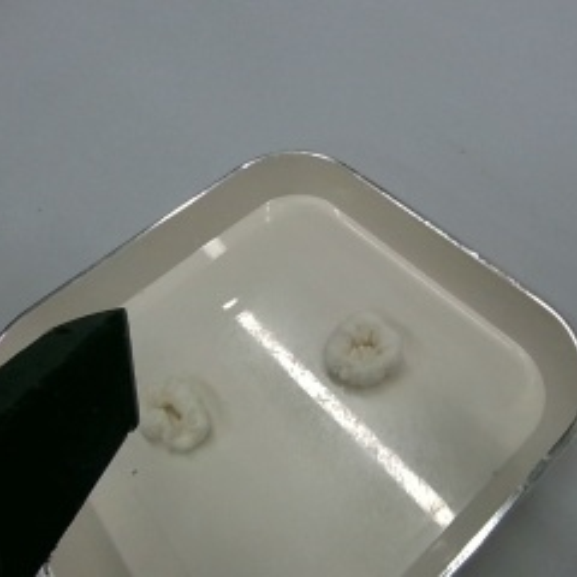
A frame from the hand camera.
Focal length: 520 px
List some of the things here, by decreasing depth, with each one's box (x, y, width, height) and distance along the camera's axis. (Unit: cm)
- white cotton ball: [325, 313, 76, 74], 16.4 cm
- white cotton ball: [139, 377, 73, 75], 16.3 cm

